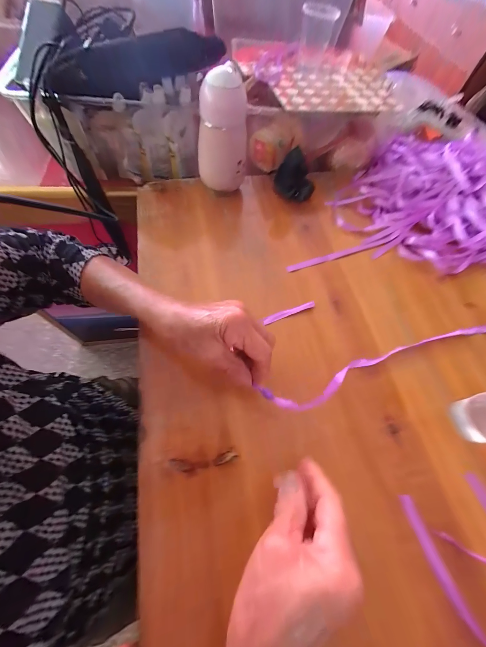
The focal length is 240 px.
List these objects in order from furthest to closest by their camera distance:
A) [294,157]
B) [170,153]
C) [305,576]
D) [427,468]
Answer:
[170,153], [294,157], [427,468], [305,576]

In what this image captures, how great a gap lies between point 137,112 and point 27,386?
420 mm

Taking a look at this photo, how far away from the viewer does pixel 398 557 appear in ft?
0.736

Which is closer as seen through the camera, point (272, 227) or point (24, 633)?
point (24, 633)

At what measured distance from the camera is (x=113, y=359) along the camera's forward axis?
41.76 inches

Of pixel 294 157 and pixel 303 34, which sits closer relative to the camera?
pixel 294 157

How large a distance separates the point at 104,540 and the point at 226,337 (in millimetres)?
261

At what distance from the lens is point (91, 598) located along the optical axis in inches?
9.94

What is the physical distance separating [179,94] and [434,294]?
51.9 cm

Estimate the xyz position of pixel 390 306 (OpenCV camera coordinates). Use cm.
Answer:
(23.7, -2.7, 39.1)

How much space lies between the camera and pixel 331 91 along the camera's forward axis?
16.99 inches

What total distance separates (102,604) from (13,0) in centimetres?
98.9

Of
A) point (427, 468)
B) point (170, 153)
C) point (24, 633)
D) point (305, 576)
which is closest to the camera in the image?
point (305, 576)

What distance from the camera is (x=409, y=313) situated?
38.8cm

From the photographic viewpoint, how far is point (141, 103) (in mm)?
372

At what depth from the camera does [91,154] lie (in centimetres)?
46.8

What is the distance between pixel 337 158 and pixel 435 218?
0.217 meters

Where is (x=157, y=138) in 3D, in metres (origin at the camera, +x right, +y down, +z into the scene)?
(-0.148, -0.319, 0.421)

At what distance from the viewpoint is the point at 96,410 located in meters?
0.320

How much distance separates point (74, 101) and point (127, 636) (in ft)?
3.988

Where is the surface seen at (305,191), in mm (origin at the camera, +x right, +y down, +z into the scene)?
(111, -237, 435)

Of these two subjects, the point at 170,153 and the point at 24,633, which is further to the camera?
the point at 170,153

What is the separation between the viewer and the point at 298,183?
41.2cm
